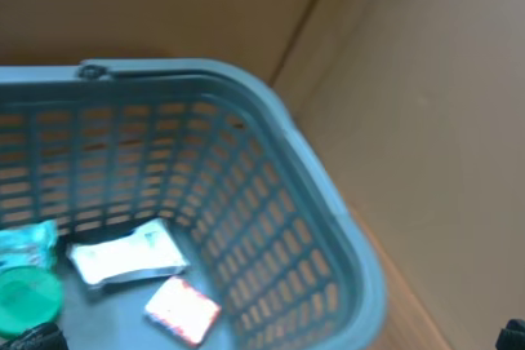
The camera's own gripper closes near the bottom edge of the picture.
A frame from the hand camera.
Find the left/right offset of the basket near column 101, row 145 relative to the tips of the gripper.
18.0 cm to the left
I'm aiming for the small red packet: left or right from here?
Left
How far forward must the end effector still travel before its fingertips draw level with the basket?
31.9 cm
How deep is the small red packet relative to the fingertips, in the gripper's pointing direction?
31.5 cm
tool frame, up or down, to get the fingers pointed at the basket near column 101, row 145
Down
